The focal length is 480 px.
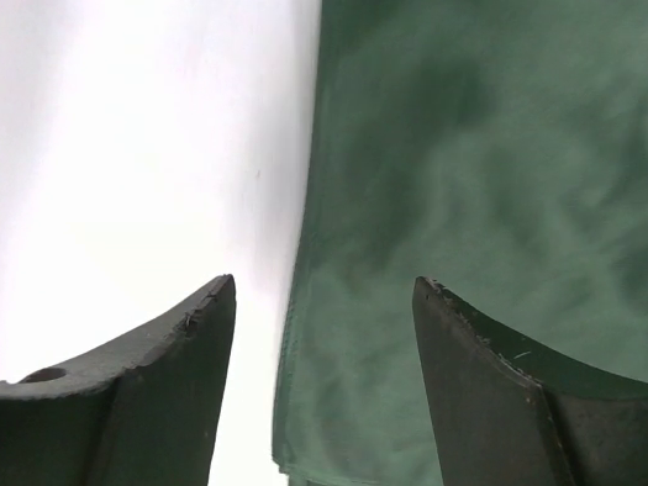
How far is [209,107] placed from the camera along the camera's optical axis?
7.88 inches

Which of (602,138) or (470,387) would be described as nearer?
(470,387)

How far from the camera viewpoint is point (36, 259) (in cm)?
23.4

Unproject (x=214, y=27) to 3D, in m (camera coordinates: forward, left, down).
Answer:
(0.192, 0.044, -0.087)

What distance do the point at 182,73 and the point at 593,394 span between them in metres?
0.19

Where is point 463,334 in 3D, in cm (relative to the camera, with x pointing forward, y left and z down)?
(10.3, -3.0, 1.9)

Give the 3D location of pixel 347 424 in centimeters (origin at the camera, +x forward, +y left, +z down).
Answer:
(22.3, -1.1, 8.2)

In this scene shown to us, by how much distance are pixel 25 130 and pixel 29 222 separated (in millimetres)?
43

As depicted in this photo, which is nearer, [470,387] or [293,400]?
[470,387]

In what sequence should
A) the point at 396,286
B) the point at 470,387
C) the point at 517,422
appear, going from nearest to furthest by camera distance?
1. the point at 517,422
2. the point at 470,387
3. the point at 396,286

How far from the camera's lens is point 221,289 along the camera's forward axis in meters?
0.14

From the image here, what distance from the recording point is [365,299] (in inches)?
8.18

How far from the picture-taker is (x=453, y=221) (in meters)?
0.19

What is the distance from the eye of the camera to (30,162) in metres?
0.22

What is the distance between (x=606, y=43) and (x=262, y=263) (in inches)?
6.14

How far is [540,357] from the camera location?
0.289ft

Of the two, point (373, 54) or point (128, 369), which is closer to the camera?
point (128, 369)

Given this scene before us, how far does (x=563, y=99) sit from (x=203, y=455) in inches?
6.57

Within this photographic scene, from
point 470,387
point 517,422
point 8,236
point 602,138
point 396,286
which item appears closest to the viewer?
point 517,422

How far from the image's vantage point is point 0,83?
215mm

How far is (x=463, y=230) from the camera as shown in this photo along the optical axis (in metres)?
0.19

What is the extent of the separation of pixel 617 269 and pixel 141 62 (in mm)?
207

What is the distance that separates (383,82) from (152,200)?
0.11m
